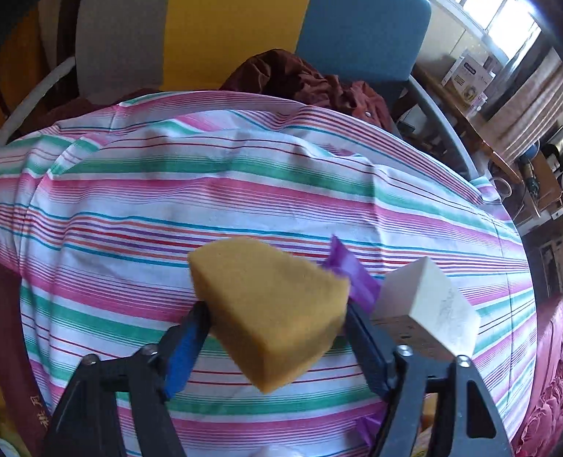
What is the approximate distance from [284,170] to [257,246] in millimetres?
84

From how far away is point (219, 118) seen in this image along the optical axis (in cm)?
19.7

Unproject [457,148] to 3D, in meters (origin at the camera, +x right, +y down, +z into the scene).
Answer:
(0.417, -0.199, 0.391)

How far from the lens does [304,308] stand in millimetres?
89

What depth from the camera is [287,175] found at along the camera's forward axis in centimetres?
18.1

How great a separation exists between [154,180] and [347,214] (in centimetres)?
16.4

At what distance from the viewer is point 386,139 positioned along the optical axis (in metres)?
0.238

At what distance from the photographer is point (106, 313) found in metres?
0.112

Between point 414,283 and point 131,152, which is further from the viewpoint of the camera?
point 131,152

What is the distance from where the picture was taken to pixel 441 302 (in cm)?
12.3

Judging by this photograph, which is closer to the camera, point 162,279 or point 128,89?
point 162,279

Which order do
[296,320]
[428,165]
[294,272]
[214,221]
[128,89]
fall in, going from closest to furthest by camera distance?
[296,320], [294,272], [214,221], [428,165], [128,89]

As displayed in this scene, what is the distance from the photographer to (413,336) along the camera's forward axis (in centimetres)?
12.6

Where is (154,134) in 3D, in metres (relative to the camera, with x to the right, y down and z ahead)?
(-0.109, -0.084, 0.162)

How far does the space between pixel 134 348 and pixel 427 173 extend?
0.364m

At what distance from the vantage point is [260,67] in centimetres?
31.8

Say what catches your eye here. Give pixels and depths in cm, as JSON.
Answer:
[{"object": "yellow sponge", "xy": [270, 317], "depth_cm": 8.5}]

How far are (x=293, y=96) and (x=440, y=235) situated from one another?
288 mm
